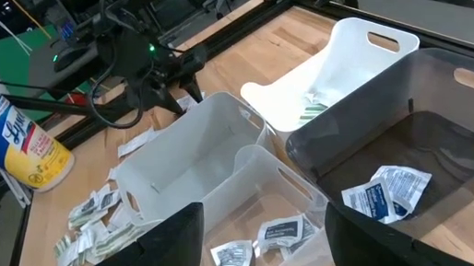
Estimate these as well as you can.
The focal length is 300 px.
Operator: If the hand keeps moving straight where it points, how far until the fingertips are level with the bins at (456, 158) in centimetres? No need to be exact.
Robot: 20
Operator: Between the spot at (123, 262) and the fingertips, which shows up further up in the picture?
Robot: the fingertips
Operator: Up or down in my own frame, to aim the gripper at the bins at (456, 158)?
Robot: down
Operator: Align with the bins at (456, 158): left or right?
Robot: right
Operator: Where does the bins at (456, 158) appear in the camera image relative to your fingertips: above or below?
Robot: above
